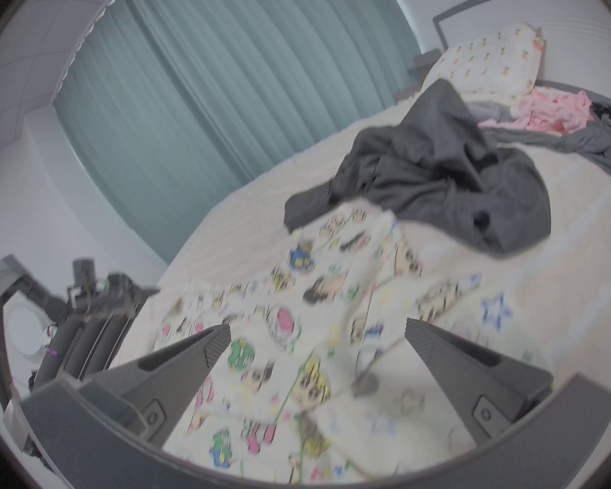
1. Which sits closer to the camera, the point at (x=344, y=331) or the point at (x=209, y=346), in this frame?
point at (x=209, y=346)
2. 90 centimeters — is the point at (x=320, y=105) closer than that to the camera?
no
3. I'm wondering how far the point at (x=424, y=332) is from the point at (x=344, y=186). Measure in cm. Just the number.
27.8
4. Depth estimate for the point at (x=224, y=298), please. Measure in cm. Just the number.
33.4
